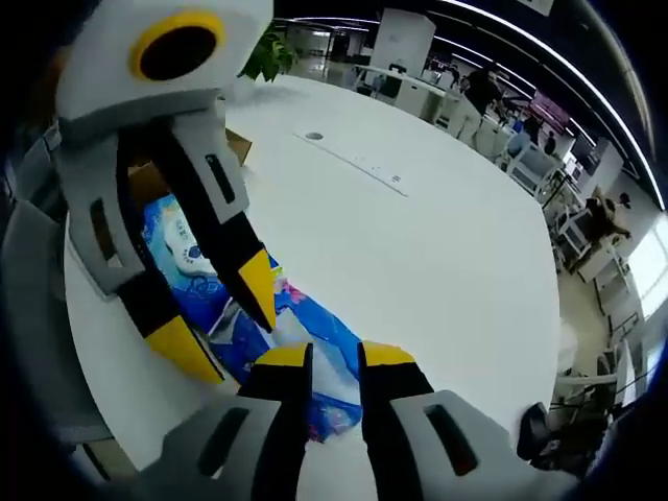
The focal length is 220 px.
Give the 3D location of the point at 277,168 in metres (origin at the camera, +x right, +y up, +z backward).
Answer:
(-0.101, 0.137, -0.359)

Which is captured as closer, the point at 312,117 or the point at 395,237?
the point at 395,237

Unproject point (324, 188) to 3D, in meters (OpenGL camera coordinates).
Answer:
(-0.017, 0.093, -0.344)

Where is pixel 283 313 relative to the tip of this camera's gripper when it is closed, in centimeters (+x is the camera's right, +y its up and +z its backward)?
(-4.8, 0.8, -2.0)

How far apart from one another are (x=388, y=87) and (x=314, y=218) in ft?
15.04

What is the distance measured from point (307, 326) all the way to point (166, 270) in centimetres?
15.7

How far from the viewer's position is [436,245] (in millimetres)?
310

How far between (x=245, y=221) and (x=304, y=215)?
0.20 m

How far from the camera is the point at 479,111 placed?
1.69 meters

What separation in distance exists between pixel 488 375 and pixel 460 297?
118 mm

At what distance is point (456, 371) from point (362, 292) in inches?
5.93

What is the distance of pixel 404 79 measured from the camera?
2.21 metres

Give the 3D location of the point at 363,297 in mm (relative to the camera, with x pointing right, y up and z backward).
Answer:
(32, -57, -239)

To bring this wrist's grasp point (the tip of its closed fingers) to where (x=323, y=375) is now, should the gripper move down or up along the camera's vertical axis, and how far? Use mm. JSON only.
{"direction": "down", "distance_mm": 31}

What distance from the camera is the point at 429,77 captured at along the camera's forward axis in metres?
3.56

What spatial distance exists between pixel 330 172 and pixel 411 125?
0.51m

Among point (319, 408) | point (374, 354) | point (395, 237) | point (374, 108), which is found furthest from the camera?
point (374, 108)

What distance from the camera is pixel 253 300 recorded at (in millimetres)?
107

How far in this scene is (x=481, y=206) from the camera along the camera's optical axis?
0.42 metres

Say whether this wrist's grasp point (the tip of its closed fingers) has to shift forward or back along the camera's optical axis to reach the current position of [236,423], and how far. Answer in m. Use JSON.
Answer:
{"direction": "back", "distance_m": 0.080}

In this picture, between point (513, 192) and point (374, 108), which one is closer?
point (513, 192)

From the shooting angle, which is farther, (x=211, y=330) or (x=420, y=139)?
(x=420, y=139)

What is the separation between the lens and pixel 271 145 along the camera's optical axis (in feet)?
1.34

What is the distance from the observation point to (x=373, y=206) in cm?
33.8

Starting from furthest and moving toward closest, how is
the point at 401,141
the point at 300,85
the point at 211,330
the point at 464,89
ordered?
1. the point at 464,89
2. the point at 300,85
3. the point at 401,141
4. the point at 211,330

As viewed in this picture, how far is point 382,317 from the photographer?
0.23 metres

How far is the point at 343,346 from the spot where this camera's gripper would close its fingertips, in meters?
0.02
